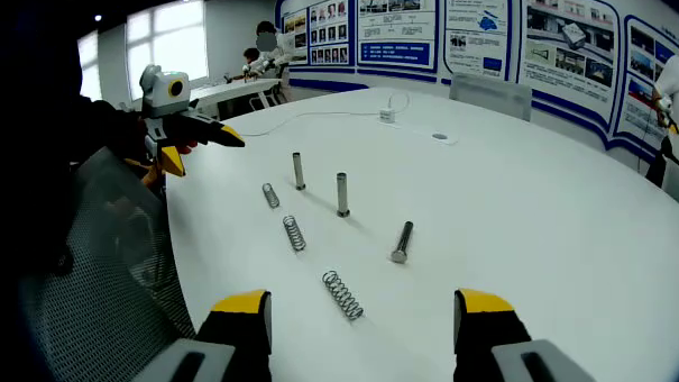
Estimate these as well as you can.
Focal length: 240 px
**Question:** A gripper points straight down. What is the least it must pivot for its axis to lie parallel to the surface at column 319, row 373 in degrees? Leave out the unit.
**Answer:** 90

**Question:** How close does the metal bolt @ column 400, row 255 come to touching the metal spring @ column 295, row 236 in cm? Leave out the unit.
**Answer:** 9.4

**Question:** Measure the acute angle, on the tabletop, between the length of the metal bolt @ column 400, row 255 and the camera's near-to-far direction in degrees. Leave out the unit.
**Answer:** 22

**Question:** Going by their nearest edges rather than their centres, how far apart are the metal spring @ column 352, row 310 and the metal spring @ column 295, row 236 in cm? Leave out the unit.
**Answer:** 4.5

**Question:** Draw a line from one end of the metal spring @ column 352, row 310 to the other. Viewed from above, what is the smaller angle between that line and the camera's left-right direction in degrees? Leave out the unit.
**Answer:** 62

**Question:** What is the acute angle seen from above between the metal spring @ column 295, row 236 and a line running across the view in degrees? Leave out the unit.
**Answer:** 64

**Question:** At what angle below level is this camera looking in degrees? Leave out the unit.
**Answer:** 32

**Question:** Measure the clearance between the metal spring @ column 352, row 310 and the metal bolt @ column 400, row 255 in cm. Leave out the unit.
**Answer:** 6.0

